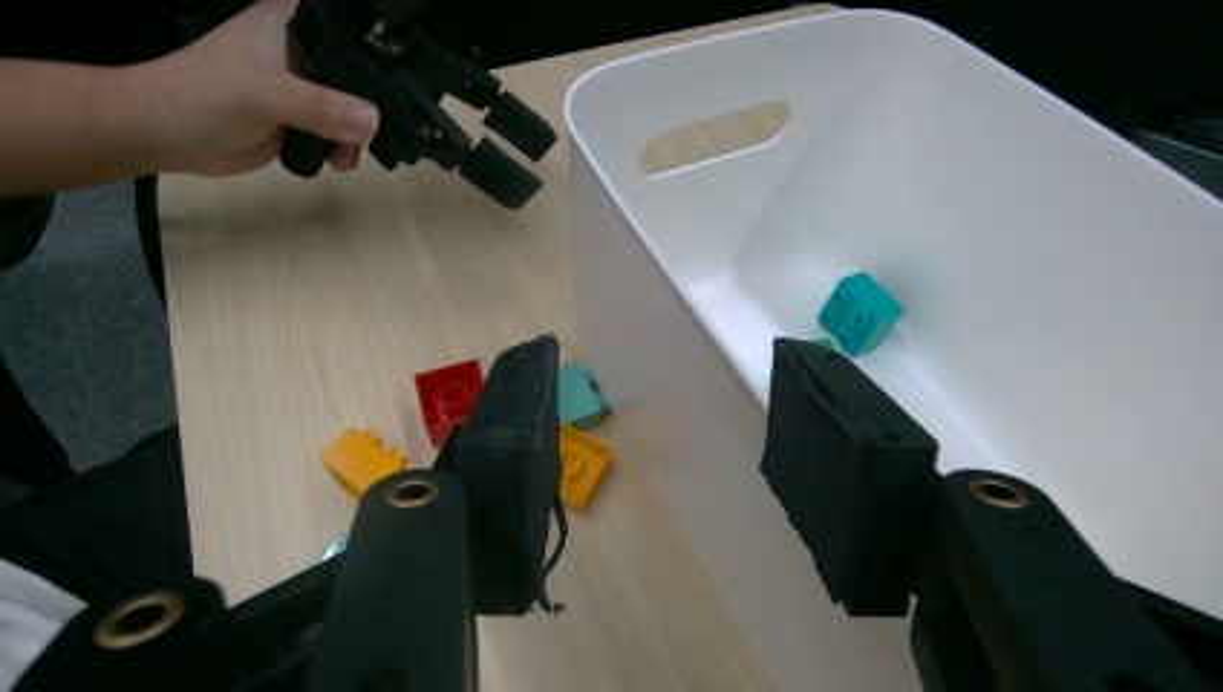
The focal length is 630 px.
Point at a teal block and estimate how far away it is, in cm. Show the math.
Location: (578, 396)
Endpoints: (582, 367), (582, 428)
Apparent size = 428 - 367 = 61 px
Actual size ≈ 3.1 cm
Depth = focal length × actual size / apparent size = 630 × 3.1 / 61 = 32.0 cm
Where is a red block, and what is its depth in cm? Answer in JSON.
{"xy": [448, 384], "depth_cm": 30.0}
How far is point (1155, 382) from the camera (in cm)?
23.8
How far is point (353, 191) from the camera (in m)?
0.412
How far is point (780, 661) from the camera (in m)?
0.224
